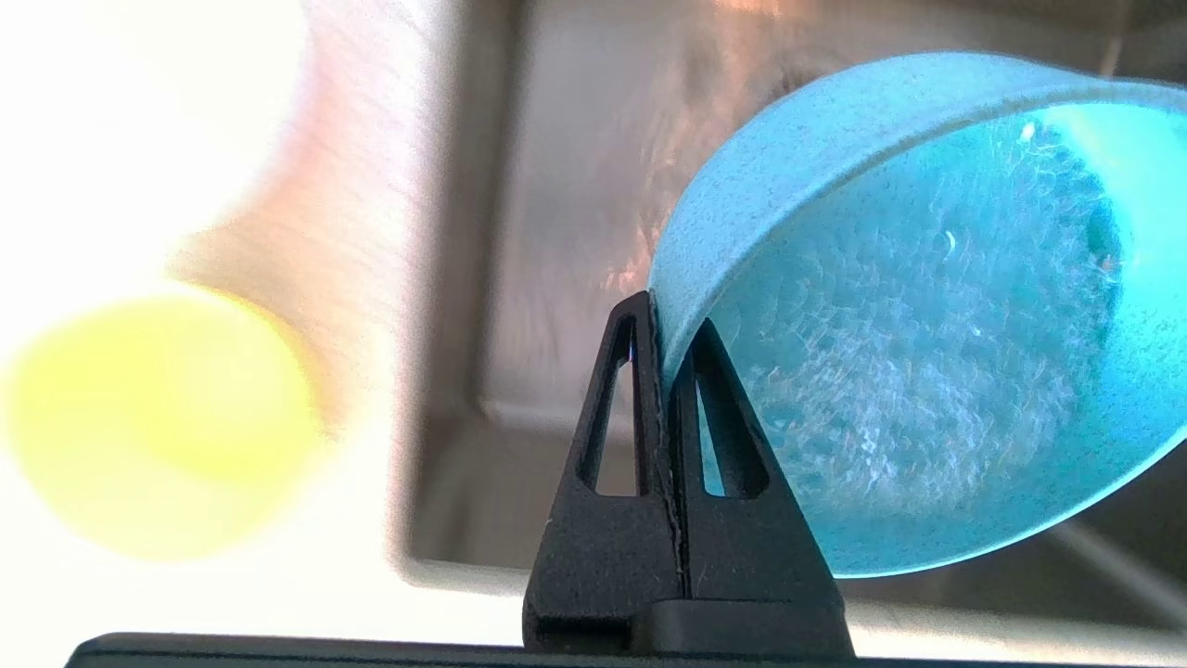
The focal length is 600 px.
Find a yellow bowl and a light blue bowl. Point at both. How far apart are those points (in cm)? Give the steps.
Yellow bowl: at (159, 417), depth ≈ 27.9 cm
Light blue bowl: at (918, 326), depth ≈ 16.1 cm
Difference across the image ≈ 29.3 cm
Depth difference = 27.9 - 16.1 = 11.8 cm
Total distance = √(difference across the image² + depth difference²) = √(29.3² + 11.8²) = 31.6 cm
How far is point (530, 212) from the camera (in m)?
0.487
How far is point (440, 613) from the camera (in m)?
0.310
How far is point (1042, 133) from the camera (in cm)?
12.7
